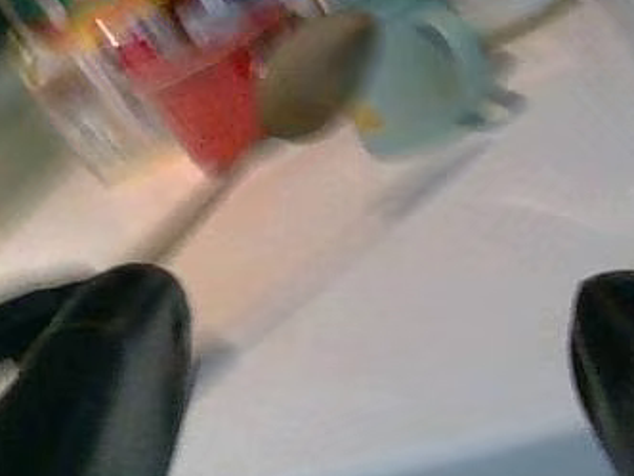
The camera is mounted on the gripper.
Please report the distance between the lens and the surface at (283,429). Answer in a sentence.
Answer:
From where the picture was taken, the surface at (283,429) is about 267mm away.
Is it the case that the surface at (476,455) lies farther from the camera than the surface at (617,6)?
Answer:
No.
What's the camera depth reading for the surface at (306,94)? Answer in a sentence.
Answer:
Relative to the camera, the surface at (306,94) sits at a depth of 349mm.
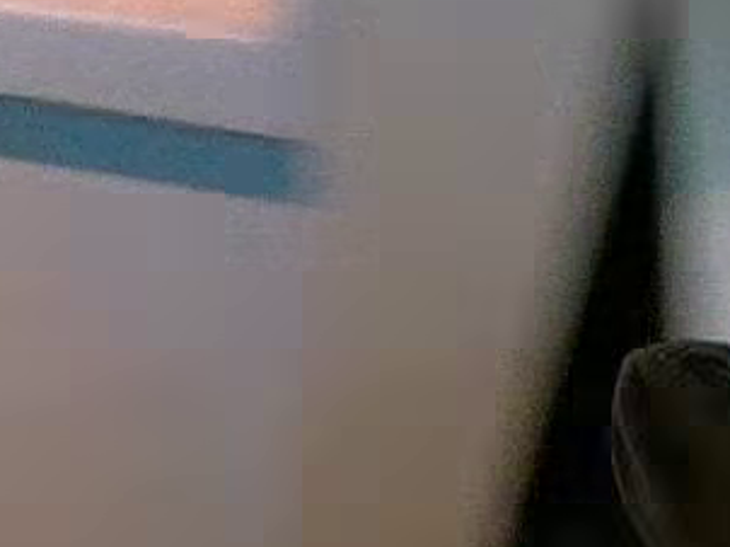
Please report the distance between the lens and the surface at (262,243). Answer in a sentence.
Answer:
From where the picture was taken, the surface at (262,243) is about 384mm away.
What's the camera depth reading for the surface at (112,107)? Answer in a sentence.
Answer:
Relative to the camera, the surface at (112,107) sits at a depth of 352mm.
